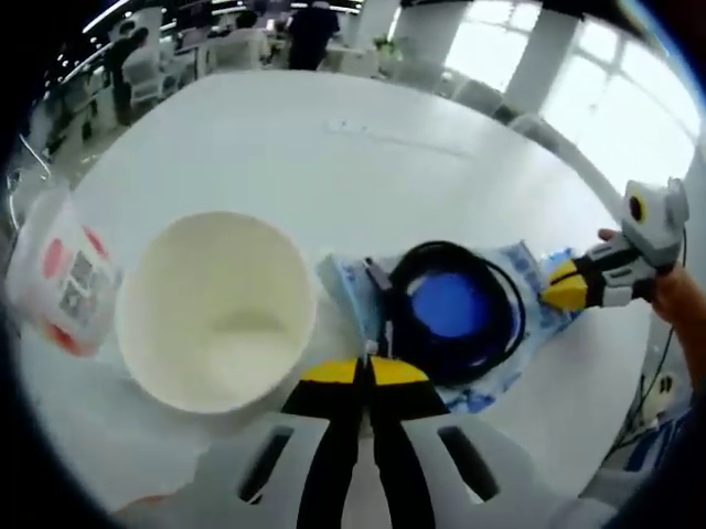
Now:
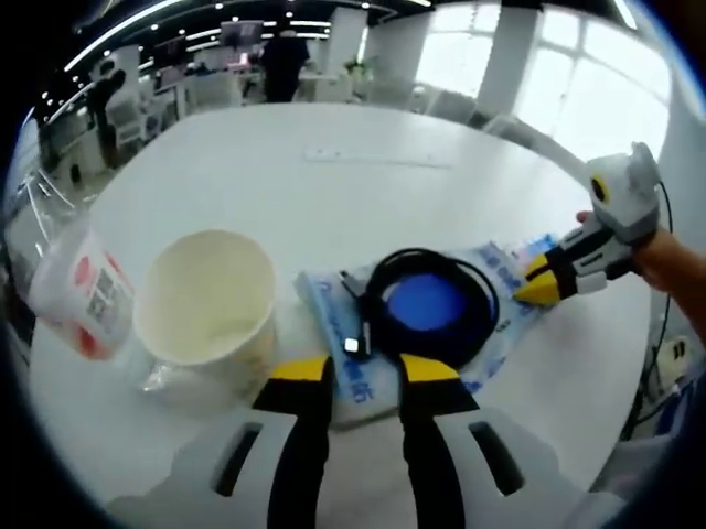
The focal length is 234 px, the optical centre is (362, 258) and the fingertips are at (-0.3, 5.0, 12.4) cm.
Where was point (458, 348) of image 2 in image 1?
[480, 361]
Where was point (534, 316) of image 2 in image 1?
[554, 329]
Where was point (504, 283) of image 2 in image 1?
[531, 290]
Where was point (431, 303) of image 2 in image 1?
[455, 306]
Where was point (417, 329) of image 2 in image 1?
[440, 335]
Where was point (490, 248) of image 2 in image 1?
[520, 249]
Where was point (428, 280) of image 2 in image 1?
[454, 279]
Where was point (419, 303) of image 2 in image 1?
[443, 305]
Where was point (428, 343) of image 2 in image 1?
[451, 352]
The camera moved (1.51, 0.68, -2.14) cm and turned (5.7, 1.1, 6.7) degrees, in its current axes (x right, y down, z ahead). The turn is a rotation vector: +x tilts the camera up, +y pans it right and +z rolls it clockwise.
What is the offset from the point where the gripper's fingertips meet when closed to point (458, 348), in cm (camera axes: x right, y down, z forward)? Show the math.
Same point in image 1: (480, 361)
Lens distortion: too large to triangulate
Depth ~ 14.7 cm
Right of the camera ~ 6.8 cm
Down from the camera ~ 6.4 cm
From the fingertips = (right, down, depth) - fingertips = (6.8, 6.4, 14.7) - (-0.3, 5.0, 12.4) = (7.1, 1.4, 2.3) cm
If I closed now, would that point be between the fingertips? no
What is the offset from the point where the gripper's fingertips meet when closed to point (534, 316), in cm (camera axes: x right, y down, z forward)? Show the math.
Same point in image 1: (554, 329)
Lens distortion: too large to triangulate
Depth ~ 18.2 cm
Right of the camera ~ 17.2 cm
Down from the camera ~ 5.8 cm
From the fingertips = (right, down, depth) - fingertips = (17.2, 5.8, 18.2) - (-0.3, 5.0, 12.4) = (17.5, 0.8, 5.8) cm
If I closed now, would that point be between the fingertips? no
